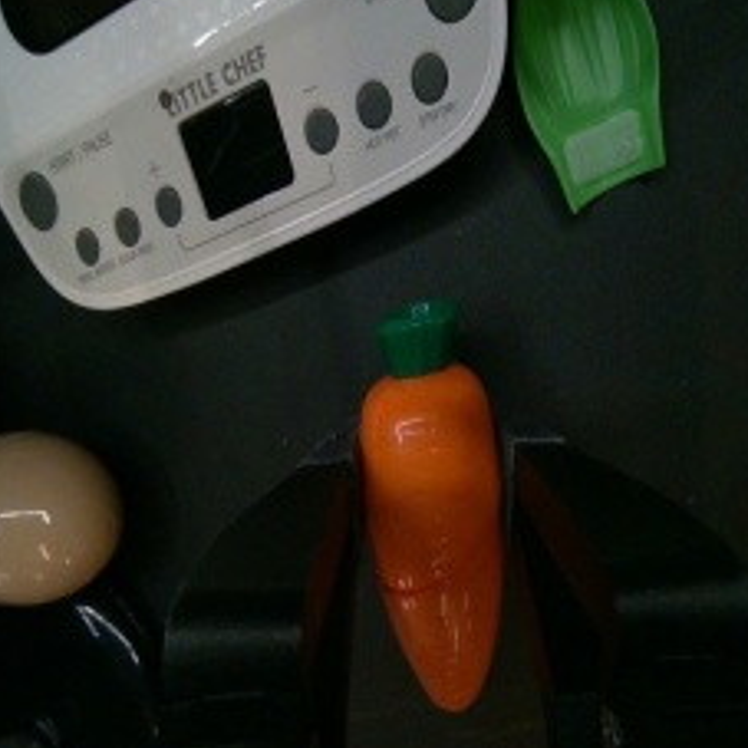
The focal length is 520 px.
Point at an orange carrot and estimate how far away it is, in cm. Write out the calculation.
Pixel: (433, 486)
Endpoints: (367, 513), (498, 502)
Size in pixels = √((498 - 367)² + (513 - 502)²) = 131 px
True size ≈ 3.0 cm
Depth = focal length × true size / size in pixels = 520 × 3.0 / 131 = 11.9 cm
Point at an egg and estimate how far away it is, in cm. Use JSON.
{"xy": [47, 509], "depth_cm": 13.9}
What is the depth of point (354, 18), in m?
0.11
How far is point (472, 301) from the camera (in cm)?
14.0
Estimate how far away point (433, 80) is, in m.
0.12
